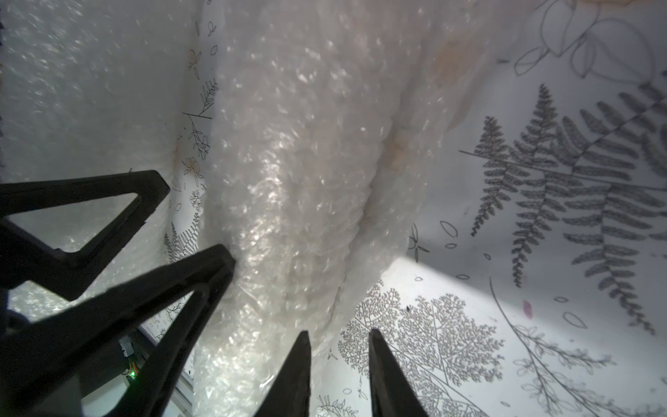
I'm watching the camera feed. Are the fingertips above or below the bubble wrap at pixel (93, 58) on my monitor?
The fingertips appear below the bubble wrap at pixel (93, 58) in the image.

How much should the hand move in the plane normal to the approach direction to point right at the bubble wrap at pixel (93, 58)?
Move the gripper 137 mm to the left and 100 mm up.

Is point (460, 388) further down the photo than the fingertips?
Yes.

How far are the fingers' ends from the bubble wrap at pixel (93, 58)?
Something like 192 mm.

